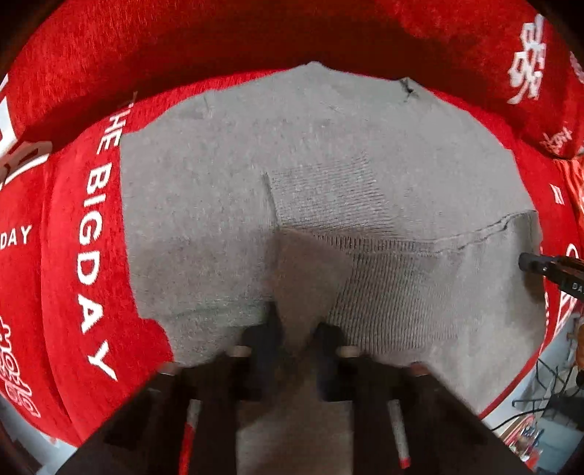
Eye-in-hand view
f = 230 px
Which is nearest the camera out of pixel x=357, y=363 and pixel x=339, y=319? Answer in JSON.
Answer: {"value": "pixel x=357, y=363"}
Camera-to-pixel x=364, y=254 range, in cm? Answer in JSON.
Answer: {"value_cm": 13.8}
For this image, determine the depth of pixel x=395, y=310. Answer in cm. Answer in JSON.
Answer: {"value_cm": 13.2}
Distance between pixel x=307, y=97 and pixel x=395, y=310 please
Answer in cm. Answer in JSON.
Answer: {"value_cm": 19.0}
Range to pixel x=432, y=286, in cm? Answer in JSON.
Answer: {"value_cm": 13.8}
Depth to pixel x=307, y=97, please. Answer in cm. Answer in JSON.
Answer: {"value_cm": 18.0}
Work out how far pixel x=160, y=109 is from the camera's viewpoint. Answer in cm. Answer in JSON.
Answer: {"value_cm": 17.9}
